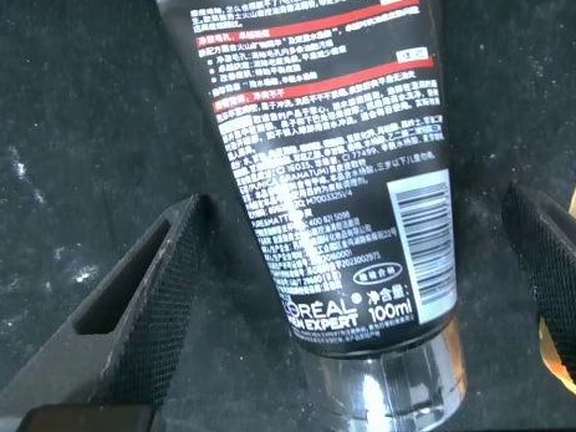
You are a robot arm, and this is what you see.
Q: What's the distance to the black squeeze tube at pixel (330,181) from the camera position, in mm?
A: 99 mm
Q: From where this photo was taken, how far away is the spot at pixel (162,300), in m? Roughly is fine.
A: 0.09 m
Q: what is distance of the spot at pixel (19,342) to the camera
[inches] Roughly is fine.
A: 5 in
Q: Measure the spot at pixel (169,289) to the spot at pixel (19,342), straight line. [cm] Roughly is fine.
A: 8 cm
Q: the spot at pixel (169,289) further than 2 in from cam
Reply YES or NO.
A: YES
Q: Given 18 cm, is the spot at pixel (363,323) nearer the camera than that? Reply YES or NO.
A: YES
